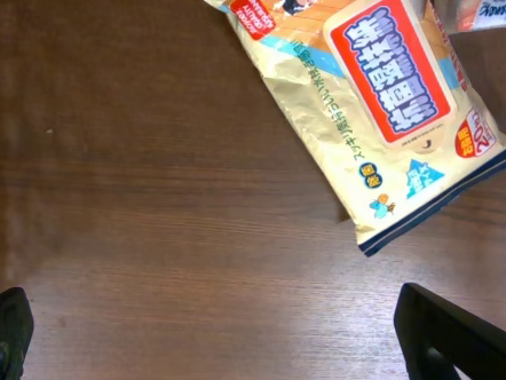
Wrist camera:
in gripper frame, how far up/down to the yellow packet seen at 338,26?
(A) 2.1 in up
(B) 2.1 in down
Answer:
(A)
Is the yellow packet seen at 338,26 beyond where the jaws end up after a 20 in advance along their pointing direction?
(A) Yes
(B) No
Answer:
(B)
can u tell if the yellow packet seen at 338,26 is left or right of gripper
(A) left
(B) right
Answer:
(B)
